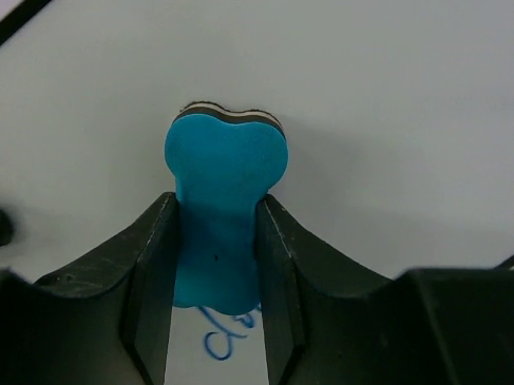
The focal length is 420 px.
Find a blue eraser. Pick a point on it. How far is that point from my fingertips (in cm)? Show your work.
Where the fingertips would meet: at (209, 197), depth ≈ 14.9 cm
Blue eraser: at (225, 156), depth ≈ 13.3 cm
Ahead = object depth - fingertip depth = 13.3 - 14.9 = -1.6 cm
Right of the fingertips ≈ 0.5 cm
Down from the fingertips ≈ -1.5 cm
Distance = sqrt(ahead^2 + right^2 + down^2) = sqrt((-1.6)^2 + 0.5^2 + (-1.5)^2) = 2.2 cm
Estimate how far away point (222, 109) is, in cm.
14.4
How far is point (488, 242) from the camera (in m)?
0.187
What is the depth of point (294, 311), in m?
0.066
